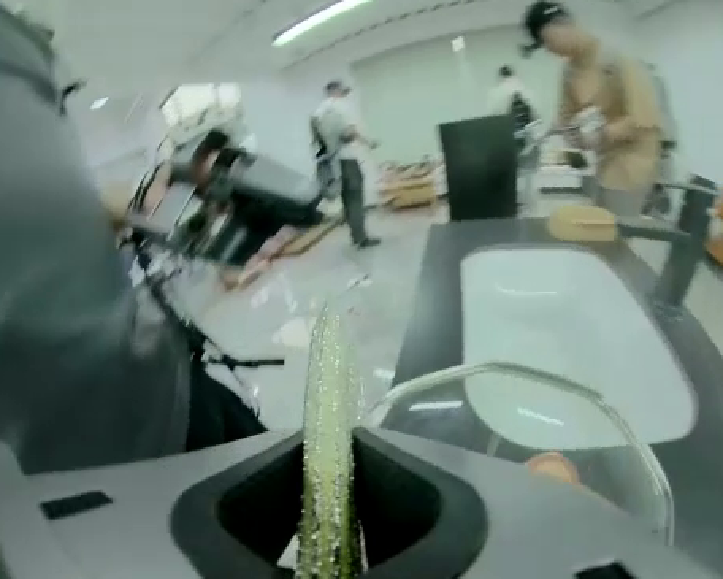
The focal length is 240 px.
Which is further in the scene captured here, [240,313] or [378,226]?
[378,226]

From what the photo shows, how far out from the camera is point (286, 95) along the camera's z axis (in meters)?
3.691

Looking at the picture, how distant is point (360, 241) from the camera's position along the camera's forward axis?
2.905 metres

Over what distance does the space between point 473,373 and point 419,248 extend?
238.2 centimetres

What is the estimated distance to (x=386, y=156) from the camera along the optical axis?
4.339m

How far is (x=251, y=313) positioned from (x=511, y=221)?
2.171 m

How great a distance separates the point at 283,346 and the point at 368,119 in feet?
14.532

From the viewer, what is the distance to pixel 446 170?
1105mm

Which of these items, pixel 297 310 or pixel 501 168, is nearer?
pixel 501 168

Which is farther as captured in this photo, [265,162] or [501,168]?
[501,168]

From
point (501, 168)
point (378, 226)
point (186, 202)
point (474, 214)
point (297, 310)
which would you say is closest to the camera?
point (186, 202)

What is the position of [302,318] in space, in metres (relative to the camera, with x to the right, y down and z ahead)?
(-0.483, 0.230, 1.882)

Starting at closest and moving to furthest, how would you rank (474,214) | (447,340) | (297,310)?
(447,340) < (474,214) < (297,310)

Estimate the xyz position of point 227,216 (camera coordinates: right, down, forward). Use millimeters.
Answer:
(-133, -76, 215)

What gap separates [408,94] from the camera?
3567 millimetres

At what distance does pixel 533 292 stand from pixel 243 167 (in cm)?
57.1

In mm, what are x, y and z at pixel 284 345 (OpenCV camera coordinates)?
(-555, 401, 1630)

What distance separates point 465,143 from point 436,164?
127.25 inches

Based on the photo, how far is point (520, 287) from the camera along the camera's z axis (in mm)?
481

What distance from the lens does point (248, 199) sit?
198 mm

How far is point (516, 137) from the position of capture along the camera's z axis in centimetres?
90.0

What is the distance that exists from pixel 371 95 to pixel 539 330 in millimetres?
4923

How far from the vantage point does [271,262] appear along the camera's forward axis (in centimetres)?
322.5
